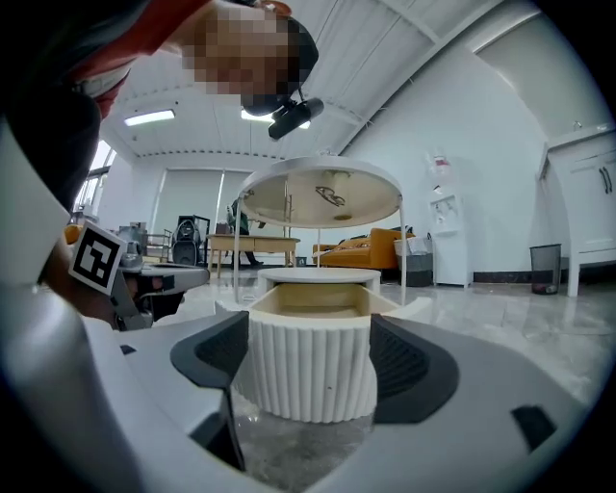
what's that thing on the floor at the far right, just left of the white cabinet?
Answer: It's a dark waste bin.
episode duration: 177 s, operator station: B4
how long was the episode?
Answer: 177 s
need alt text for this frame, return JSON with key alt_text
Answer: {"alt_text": "Fisheye view from a gripper facing a small round white table with a fluted, open drawer, in a bright room with a person leaning in at upper left."}
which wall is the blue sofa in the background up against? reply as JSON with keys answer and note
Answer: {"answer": "the white wall on the right side of the room", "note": "the sofa is orange, not blue"}
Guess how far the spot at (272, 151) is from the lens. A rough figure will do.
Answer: 3.4 metres.
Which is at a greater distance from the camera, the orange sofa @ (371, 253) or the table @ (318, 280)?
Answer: The orange sofa.
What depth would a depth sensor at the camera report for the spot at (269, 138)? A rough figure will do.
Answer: 2.9 metres.
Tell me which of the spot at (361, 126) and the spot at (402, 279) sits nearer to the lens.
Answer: The spot at (402, 279).
